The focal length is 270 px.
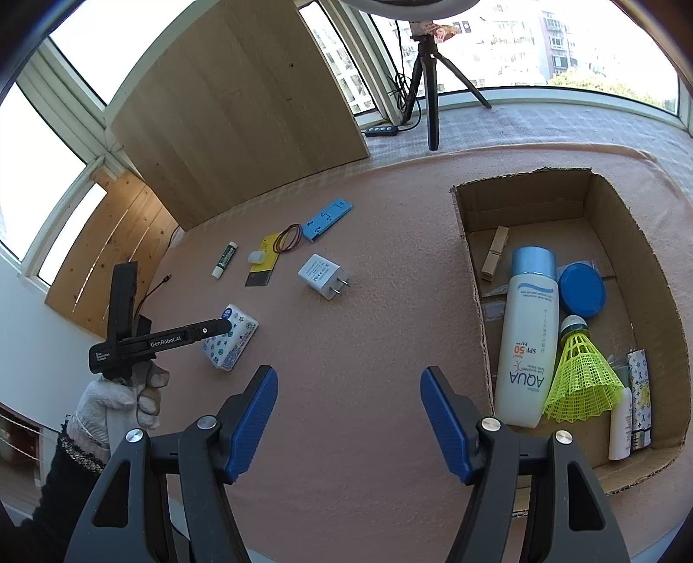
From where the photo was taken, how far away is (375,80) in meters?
0.354

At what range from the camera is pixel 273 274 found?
0.360 m

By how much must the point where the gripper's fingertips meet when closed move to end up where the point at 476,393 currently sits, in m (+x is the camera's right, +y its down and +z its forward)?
(0.102, 0.039, 0.058)

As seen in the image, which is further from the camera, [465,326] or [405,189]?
[405,189]

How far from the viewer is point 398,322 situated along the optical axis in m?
0.249

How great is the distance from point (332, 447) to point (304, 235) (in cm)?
27.3

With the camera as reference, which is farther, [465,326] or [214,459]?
[465,326]

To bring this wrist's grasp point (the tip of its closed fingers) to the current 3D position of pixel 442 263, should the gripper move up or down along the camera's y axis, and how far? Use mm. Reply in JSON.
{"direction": "up", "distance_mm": 73}

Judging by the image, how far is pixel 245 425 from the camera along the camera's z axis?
0.252ft

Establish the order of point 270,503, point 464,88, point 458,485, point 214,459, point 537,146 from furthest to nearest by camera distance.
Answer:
point 464,88
point 537,146
point 270,503
point 458,485
point 214,459

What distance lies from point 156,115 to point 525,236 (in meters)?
0.697

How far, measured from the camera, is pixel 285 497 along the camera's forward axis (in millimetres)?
204

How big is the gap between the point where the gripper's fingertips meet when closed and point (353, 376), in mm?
118

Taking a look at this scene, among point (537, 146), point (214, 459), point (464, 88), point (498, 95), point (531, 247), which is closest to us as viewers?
point (214, 459)

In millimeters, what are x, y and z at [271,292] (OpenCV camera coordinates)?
(-103, -11, 346)

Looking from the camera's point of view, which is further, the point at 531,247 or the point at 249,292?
the point at 249,292

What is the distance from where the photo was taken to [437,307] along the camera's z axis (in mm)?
238

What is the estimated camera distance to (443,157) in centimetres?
33.2

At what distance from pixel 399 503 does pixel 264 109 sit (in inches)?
22.15

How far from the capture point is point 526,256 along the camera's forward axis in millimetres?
185

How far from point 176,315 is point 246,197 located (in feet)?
0.949

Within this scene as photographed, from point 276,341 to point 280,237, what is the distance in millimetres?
173

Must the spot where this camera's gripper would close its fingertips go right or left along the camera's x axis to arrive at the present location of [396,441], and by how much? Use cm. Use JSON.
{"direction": "right", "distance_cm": 3.9}

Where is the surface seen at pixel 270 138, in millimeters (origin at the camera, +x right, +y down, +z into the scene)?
(-141, -293, 407)

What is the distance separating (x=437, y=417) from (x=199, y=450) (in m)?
0.081

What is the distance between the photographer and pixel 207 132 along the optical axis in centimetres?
39.9

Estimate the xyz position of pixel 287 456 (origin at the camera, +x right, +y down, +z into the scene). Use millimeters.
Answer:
(-60, 155, 227)
